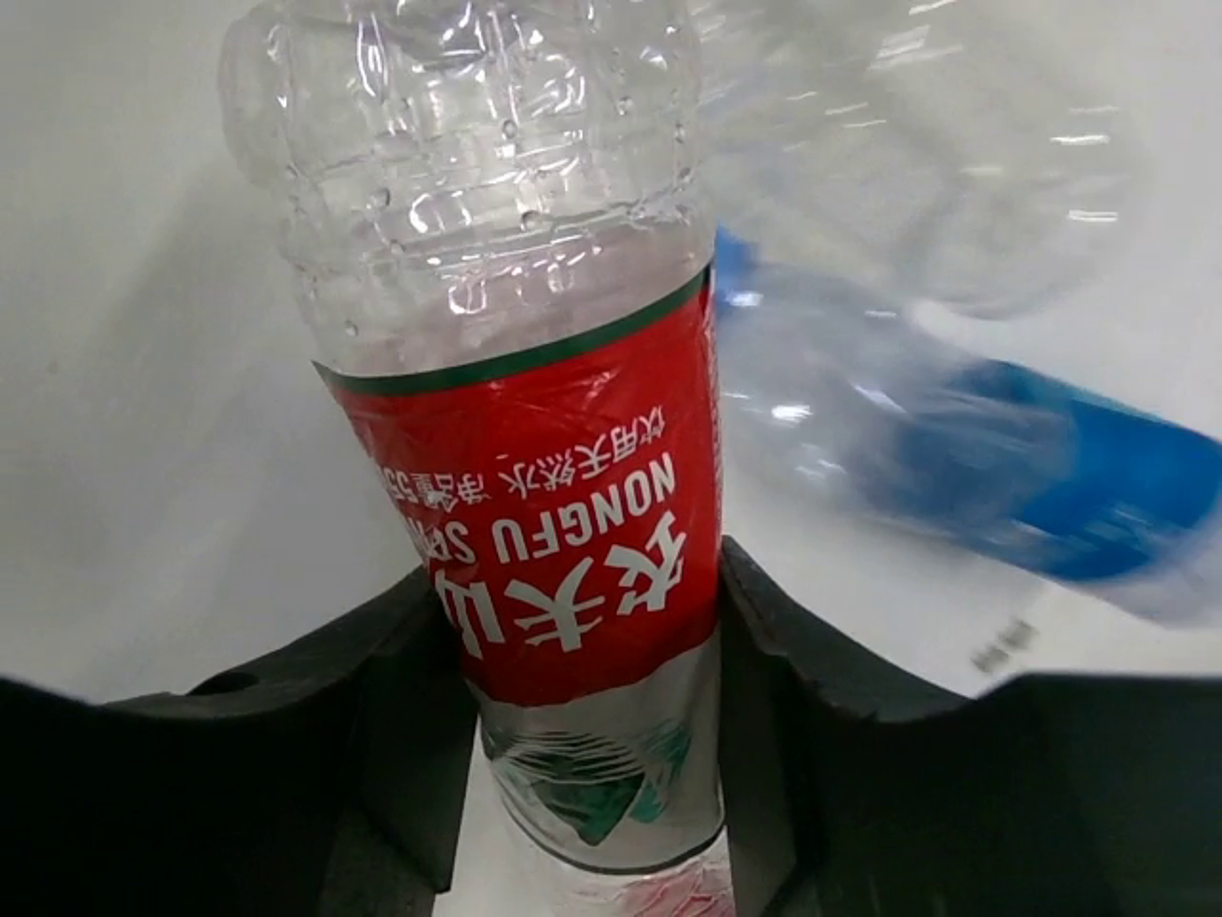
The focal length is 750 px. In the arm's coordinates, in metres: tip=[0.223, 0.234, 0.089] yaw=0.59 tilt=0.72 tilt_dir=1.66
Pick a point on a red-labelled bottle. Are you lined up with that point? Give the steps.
Red-labelled bottle: pixel (556, 516)
Spot straight below the gripper: (511, 461)
Error right in the picture ≈ -0.027 m (measured in the arm's xy plane; from this camera angle, the point appears right of the landing spot)
Error up in the picture ≈ 0.030 m (measured in the arm's xy plane; from this camera angle, the point appears below the landing spot)
Picture right, in the arm's axes = (cos(yaw), sin(yaw)) = (cos(0.59), sin(0.59)) = (0.831, 0.556)
Picture up, in the arm's axes = (-sin(yaw), cos(yaw)) = (-0.556, 0.831)
Move = error right × picture right + error up × picture up = -0.027 × (0.831, 0.556) + 0.030 × (-0.556, 0.831) = (-0.039, 0.010) m
New position = tip + move = (0.223, 0.234) + (-0.039, 0.010) = (0.184, 0.244) m
Distance to move = √((-0.039)² + 0.010²) = 0.040 m
Lined up (within 0.02 m)? 0.040 ≥ 0.02, so no
